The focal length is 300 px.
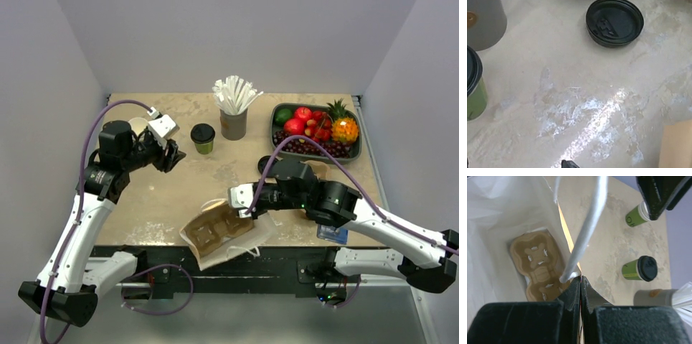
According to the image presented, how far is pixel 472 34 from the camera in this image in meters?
0.462

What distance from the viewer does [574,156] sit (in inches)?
17.15

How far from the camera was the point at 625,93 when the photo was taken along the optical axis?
1.588ft

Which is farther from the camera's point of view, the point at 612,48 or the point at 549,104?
the point at 612,48

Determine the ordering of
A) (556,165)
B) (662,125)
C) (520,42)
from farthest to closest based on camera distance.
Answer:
(520,42)
(662,125)
(556,165)

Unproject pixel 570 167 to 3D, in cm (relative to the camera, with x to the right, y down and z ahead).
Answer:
(-0.4, 3.5, 12.5)

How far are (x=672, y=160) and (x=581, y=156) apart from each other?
12.6cm

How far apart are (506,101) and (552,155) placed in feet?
0.368

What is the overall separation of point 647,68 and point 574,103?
0.130m

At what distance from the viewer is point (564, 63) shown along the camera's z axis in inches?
19.77

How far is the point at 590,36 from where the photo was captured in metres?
0.527

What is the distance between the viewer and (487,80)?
482 millimetres

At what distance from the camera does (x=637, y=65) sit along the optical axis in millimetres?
507

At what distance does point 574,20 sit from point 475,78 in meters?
0.238

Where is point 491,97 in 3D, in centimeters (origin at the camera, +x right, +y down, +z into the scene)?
(-14.0, 2.1, 47.0)

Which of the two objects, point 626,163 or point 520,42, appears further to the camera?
point 520,42

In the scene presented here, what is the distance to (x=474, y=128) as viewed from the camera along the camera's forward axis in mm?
445

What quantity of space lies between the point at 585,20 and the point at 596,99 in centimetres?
13.1

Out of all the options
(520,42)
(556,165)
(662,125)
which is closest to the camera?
(556,165)

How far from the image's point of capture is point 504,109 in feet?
1.514

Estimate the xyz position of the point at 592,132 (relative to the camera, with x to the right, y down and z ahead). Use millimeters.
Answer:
(19, 72, 453)

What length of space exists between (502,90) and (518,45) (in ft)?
0.280
